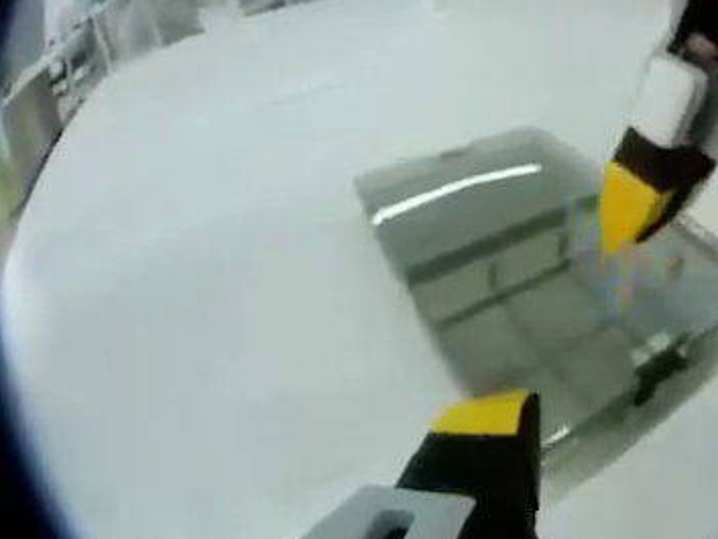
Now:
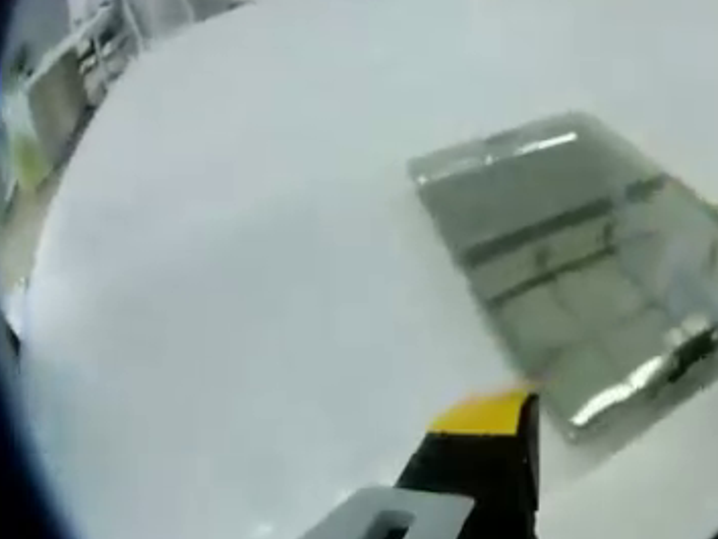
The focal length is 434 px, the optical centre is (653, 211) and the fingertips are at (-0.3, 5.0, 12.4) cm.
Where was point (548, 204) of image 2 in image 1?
[498, 219]
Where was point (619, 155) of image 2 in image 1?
[573, 169]
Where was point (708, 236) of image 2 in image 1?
[669, 247]
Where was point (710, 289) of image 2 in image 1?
[675, 302]
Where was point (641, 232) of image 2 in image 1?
[597, 246]
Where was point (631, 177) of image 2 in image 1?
[585, 191]
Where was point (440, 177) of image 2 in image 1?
[387, 195]
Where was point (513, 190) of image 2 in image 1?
[463, 205]
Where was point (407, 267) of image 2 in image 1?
[354, 288]
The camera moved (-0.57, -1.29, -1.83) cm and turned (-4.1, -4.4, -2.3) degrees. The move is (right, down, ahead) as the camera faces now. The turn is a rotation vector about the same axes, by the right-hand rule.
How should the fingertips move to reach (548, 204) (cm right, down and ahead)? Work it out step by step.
Same point in image 1: (498, 219)
Lens distortion: small
Corrected for the turn = (498, 219) rotated by (4.1, 4.4, 2.3) degrees = (535, 183)
Shift in y = 183 − 204 = -21 px
Pixels from centre = 183 − 211 = -28 px
Depth = (focal length × move down − pixels from centre × move ahead) / shift = (434 × (-1.29) − (-28) × (-1.83)) / (-21) = (-559.86 − 51.24) / (-21) = -611.1 / (-21) = 29.1 cm
Right of the camera ≈ -7.2 cm
Down from the camera ≈ -0.5 cm
Offset = (right, down, depth) − fingertips = (-7.2, -0.5, 29.1) − (-0.3, 5.0, 12.4) = (-6.9, -5.5, 16.7) cm
Between the fingers? no
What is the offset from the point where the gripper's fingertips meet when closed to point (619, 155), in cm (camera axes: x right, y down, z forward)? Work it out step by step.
Same point in image 1: (573, 169)
Lens distortion: small
Corrected for the turn = (573, 169) rotated by (4.1, 4.4, 2.3) degrees = (609, 135)
Shift in y = 135 − 155 = -20 px
Pixels from centre = 135 − 211 = -76 px
Depth = (focal length × move down − pixels from centre × move ahead) / shift = (434 × (-1.29) − (-76) × (-1.83)) / (-20) = (-559.86 − 139.08) / (-20) = -698.94 / (-20) = 34.9 cm
Right of the camera = (x − centre x) × depth / focal length = (619 − 653) × 34.9 / 434 = -2.7 cm
Down from the camera = (y − centre y) × depth / focal length = (155 − 211) × 34.9 / 434 = -4.5 cm
Offset = (right, down, depth) − fingertips = (-2.7, -4.5, 34.9) − (-0.3, 5.0, 12.4) = (-2.4, -9.5, 22.5) cm
Between the fingers? no
